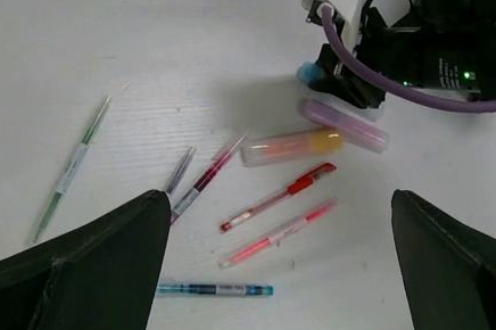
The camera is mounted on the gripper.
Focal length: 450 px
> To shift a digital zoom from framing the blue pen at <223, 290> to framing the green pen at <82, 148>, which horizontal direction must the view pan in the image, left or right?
left
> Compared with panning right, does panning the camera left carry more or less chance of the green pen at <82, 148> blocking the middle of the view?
more
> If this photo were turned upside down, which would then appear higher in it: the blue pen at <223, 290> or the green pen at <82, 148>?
the blue pen
